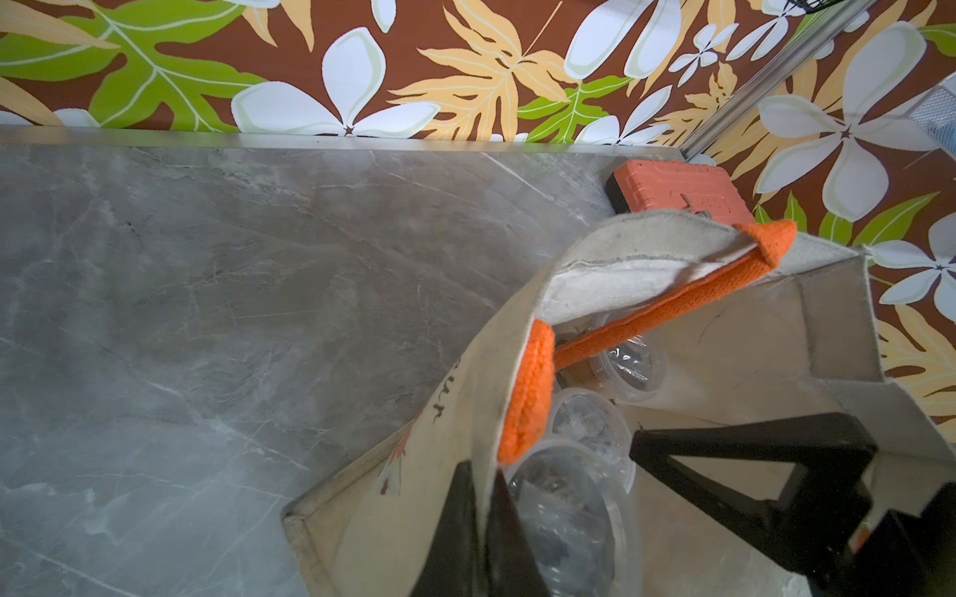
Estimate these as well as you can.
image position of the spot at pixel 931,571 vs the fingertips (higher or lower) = lower
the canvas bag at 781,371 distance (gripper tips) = 22.9 cm
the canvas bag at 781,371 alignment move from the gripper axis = 19.6 cm right / 5.0 cm down
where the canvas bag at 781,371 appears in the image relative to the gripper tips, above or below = above
